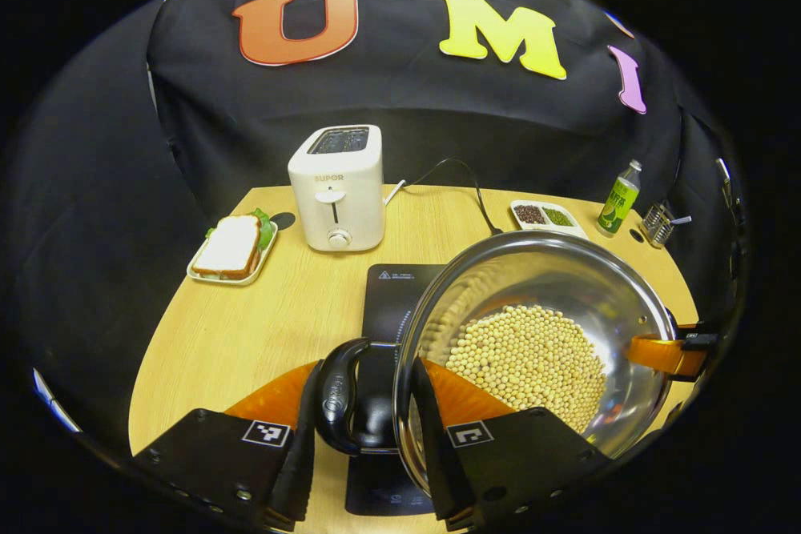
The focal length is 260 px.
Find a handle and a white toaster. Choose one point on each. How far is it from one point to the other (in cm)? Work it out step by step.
Handle: at (336, 375), depth ≈ 11.4 cm
White toaster: at (336, 159), depth ≈ 28.7 cm
Offset across the image ≈ 20.2 cm
Depth offset = 28.7 − 11.4 = 17.3 cm
Total distance = √(offset across the image² + depth offset²) = √(20.2² + 17.3²) = 26.6 cm
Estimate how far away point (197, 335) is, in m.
0.264
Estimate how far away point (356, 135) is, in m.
0.358
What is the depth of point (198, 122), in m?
0.426
